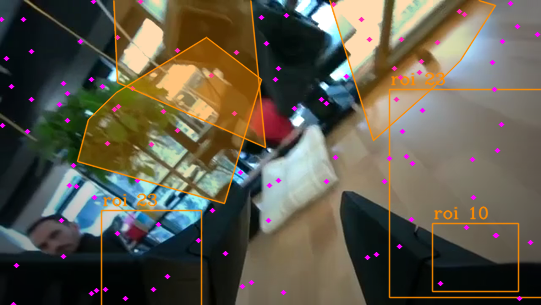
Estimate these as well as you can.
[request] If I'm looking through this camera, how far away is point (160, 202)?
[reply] 2.144 m.
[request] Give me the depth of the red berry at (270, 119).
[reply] 0.168 m.
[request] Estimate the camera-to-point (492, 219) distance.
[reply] 0.238 m.
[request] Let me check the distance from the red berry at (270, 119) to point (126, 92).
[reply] 0.402 m.
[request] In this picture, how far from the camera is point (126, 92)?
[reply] 0.469 m.
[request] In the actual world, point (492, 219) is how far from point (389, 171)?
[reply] 0.151 m.
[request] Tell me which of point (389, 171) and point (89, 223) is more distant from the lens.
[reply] Point (89, 223).
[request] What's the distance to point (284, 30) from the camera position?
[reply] 0.194 m.
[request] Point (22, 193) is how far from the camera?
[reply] 3.168 m.
